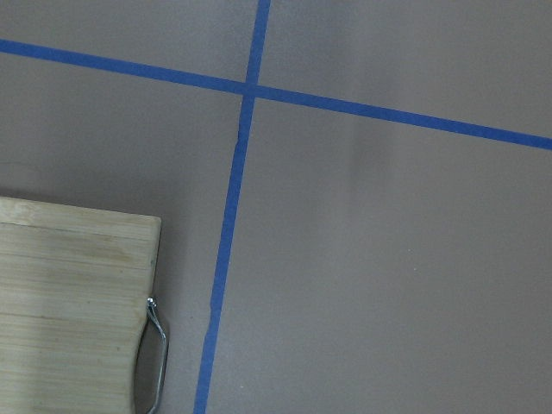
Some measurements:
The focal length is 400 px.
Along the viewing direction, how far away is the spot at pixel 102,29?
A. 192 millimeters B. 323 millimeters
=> B
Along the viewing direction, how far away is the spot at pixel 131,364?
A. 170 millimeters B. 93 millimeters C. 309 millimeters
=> C
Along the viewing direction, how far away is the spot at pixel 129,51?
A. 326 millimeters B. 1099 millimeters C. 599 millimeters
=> A
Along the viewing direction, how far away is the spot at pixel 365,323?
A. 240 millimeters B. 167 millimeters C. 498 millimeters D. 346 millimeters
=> D
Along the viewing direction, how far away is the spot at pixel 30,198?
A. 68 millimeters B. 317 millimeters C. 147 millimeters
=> B
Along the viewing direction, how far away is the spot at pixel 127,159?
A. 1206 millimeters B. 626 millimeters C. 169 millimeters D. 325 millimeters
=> D
